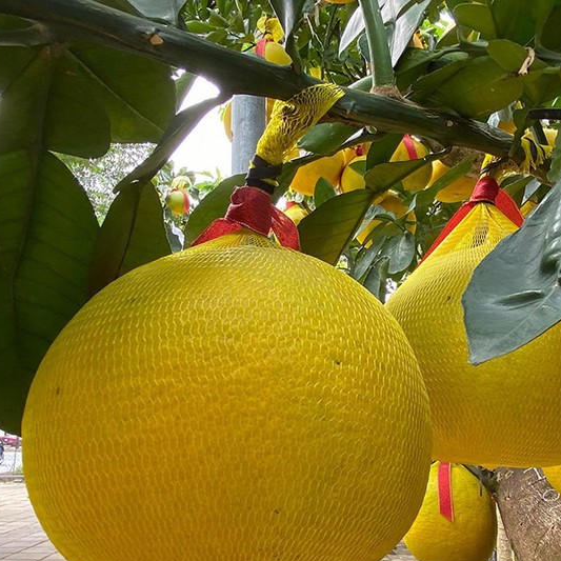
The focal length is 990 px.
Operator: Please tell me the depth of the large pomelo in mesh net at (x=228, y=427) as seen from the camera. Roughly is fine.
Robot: Roughly 42 cm from the viewpoint.
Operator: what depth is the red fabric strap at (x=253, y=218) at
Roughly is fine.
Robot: It's about 52 cm away.
